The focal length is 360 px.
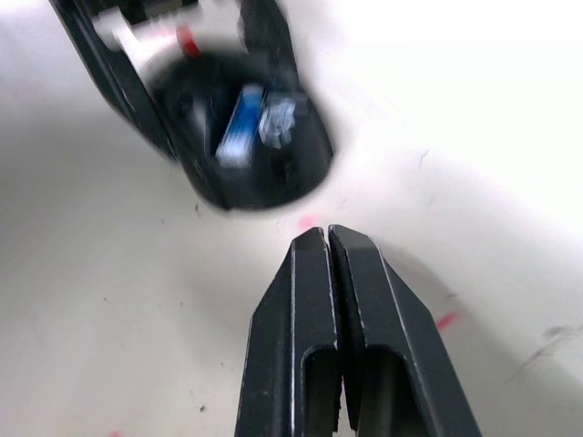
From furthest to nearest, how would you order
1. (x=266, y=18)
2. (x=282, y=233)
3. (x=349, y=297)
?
1. (x=266, y=18)
2. (x=282, y=233)
3. (x=349, y=297)

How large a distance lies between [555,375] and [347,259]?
0.07m

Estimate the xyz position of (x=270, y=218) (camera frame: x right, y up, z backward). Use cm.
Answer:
(-0.8, -0.2, -13.3)

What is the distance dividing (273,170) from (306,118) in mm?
23

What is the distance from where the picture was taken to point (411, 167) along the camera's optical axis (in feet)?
0.46

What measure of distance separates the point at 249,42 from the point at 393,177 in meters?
0.09

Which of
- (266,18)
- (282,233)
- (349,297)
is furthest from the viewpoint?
(266,18)

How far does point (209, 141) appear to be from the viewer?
0.13 m

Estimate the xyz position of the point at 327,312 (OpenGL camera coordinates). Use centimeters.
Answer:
(0.6, -1.7, -6.3)

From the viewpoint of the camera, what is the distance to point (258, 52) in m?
0.15

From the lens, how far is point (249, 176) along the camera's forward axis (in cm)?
12.6

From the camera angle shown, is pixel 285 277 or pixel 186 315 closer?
pixel 285 277

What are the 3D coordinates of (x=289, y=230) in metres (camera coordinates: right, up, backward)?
(-0.001, -0.006, -0.129)

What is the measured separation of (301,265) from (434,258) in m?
0.06

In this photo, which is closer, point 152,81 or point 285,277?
point 285,277

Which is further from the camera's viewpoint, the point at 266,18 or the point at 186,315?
the point at 266,18

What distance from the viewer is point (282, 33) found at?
0.518 feet

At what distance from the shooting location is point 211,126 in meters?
0.13

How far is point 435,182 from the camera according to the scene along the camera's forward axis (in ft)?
0.45

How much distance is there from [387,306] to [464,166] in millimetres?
97

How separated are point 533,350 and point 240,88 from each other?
0.13 metres

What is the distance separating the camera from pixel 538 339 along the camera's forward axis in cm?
10.0

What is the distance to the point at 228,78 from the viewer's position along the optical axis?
0.14m
